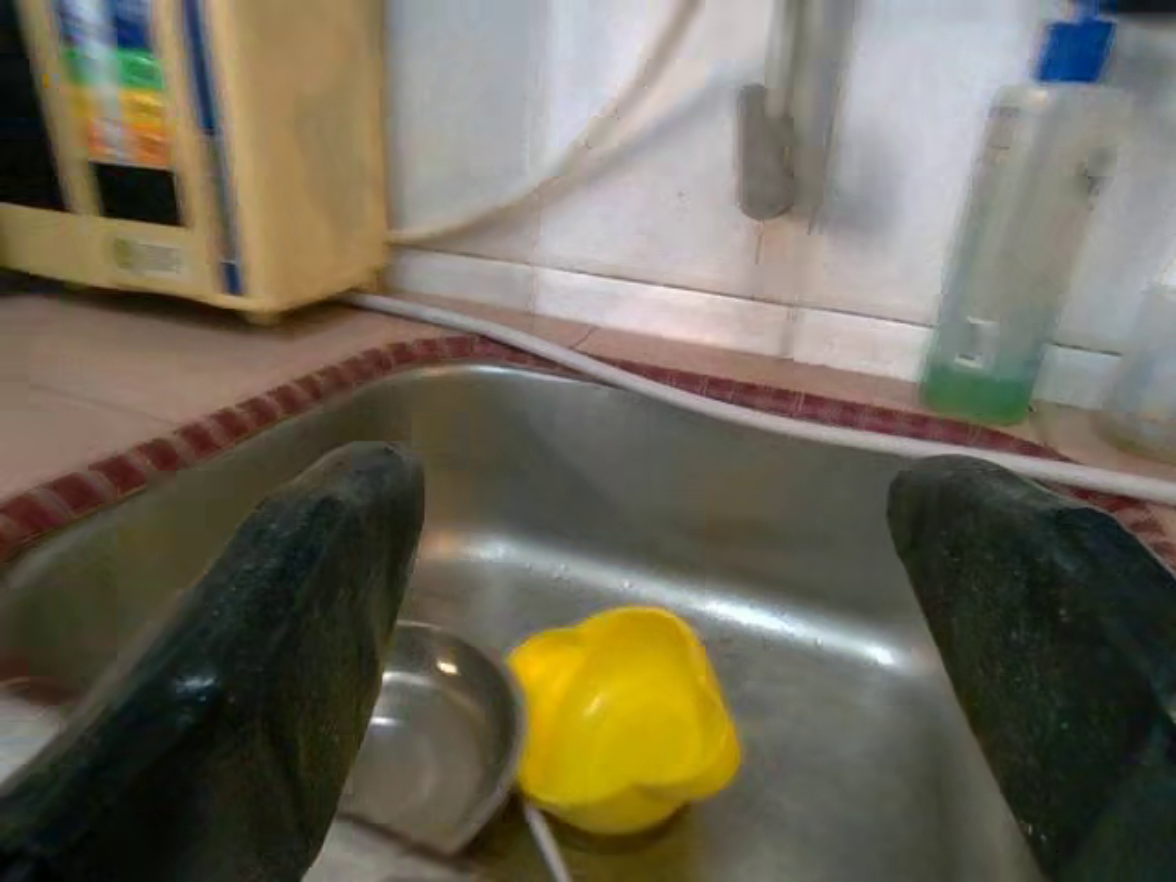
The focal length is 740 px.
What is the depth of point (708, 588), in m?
0.488
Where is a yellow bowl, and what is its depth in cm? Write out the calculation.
Position in the image: (623, 713)
Opposite edges: (582, 621), (651, 827)
Size in the image = sqrt((651 - 582)^2 + (827 - 621)^2) = 217 px
True size ≈ 10.9 cm
Distance = focal length * true size / size in the image = 740 * 10.9 / 217 = 37.2 cm
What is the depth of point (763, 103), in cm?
39.7
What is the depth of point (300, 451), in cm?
40.0
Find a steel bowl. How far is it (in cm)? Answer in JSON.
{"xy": [434, 734], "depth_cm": 38.7}
